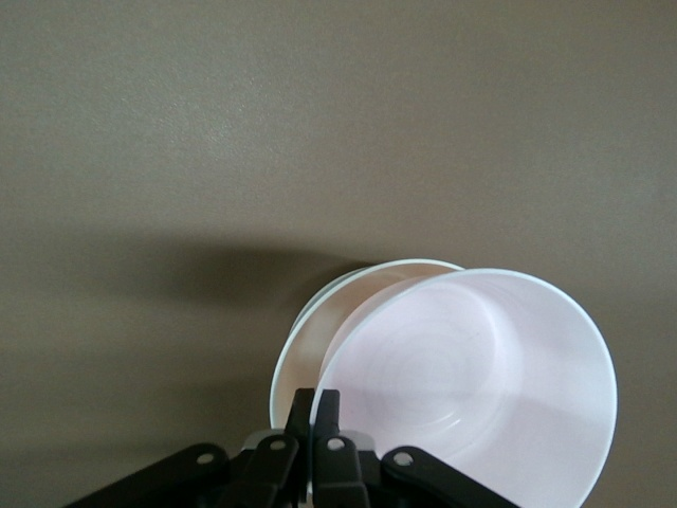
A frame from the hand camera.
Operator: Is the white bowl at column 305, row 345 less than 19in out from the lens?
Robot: Yes.
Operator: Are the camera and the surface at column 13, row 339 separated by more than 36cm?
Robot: No.
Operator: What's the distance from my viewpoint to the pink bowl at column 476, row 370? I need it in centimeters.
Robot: Roughly 19.1cm.
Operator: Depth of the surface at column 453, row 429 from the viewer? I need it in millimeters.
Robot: Roughly 191mm.
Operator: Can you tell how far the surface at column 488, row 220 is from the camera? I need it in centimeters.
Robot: Roughly 22.5cm.
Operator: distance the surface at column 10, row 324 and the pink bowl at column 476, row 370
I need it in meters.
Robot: Roughly 0.212m.
